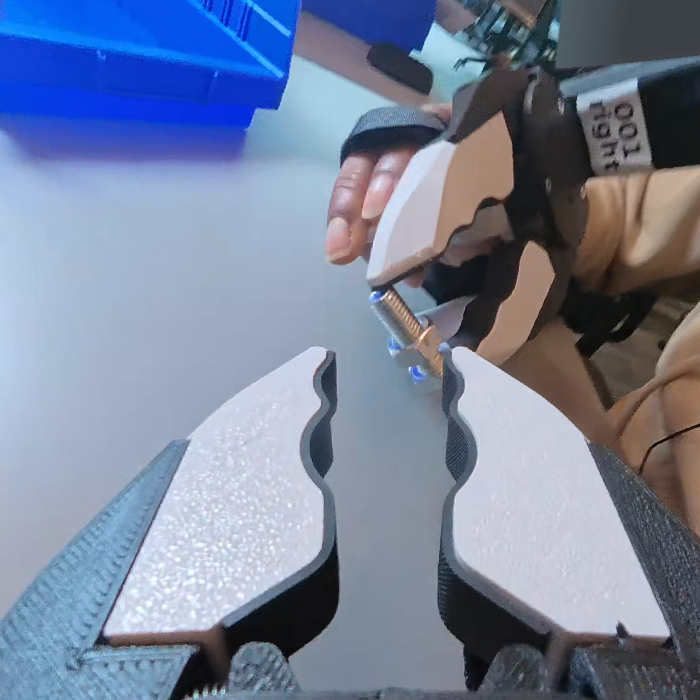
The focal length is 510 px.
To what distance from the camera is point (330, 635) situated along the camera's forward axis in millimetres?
170

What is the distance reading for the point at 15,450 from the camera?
18.1 centimetres

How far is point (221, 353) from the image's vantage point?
249mm

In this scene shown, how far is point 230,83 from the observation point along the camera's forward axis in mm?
382

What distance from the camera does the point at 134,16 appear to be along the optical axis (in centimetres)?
50.5

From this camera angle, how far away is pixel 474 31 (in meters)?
5.03

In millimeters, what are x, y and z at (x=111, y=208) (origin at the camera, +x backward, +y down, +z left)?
(-299, -75, 129)

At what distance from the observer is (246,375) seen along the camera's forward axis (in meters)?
0.24

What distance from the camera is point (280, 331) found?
277 millimetres

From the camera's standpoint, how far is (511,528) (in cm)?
7.3
